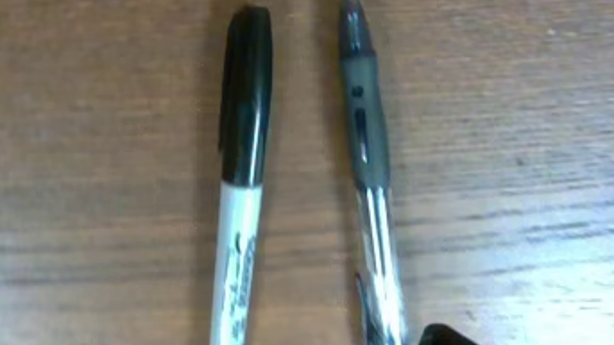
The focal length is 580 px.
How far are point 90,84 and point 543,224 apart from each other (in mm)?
150

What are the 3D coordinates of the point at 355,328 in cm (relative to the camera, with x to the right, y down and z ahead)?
(1.5, 5.3, 20.5)

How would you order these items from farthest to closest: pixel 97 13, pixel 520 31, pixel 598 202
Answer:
pixel 598 202 > pixel 520 31 > pixel 97 13

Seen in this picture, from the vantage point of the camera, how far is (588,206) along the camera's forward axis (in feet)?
0.663

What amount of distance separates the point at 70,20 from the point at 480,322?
16.6 centimetres

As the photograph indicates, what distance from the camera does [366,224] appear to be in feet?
0.618

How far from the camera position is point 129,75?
6.45 inches

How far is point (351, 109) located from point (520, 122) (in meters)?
0.054

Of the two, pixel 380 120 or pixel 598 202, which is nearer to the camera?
pixel 380 120

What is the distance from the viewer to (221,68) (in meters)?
0.168

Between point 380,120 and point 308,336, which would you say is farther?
point 308,336

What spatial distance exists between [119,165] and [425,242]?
0.331 ft

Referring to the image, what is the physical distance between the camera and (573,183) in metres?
0.199

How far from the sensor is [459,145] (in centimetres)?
18.8

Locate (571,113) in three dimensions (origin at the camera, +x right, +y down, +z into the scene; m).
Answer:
(0.079, -0.018, 0.190)

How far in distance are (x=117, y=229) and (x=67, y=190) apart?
2.0cm

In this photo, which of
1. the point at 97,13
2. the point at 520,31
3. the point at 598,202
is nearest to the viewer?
the point at 97,13

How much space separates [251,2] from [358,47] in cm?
3.3

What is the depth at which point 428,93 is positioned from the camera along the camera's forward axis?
0.181 meters

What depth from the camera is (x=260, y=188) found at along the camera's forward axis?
0.172 metres

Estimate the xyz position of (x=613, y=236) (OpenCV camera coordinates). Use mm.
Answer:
(98, 21, 207)

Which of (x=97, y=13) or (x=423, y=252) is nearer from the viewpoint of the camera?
(x=97, y=13)

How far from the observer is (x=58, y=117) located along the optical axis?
0.538ft
